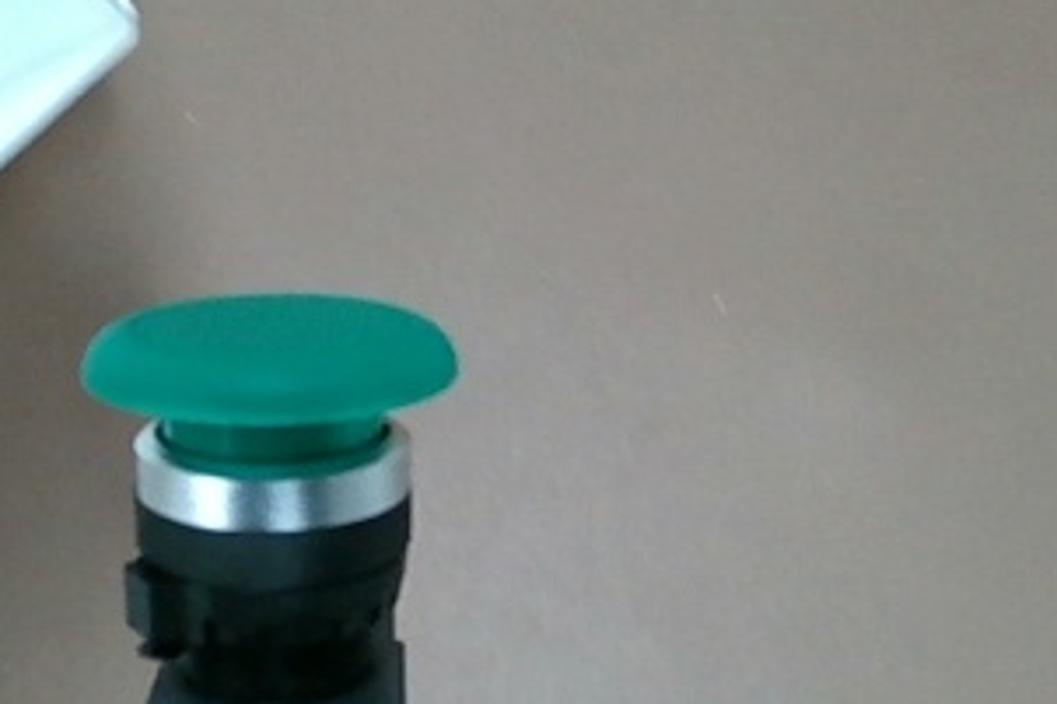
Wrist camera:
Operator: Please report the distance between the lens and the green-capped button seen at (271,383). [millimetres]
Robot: Roughly 137 mm
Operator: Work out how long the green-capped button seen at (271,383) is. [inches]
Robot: Roughly 1.5 in
